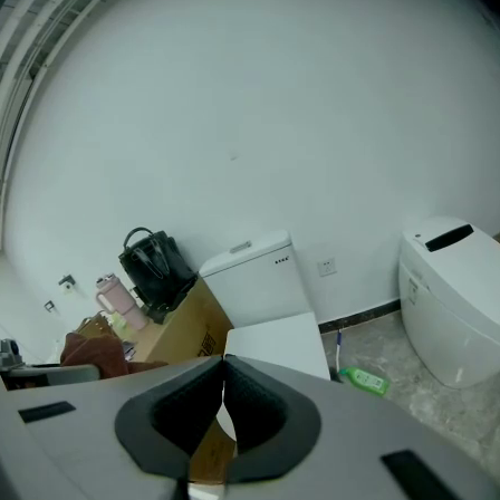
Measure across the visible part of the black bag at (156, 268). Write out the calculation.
Actual size ≈ 24.0 cm
Edges: (133, 283), (179, 254)
Size in pixels = sqrt((179 - 133)^2 + (283 - 254)^2) = 54 px
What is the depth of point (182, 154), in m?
0.632
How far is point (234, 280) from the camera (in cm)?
61.9
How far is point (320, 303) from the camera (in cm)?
81.9
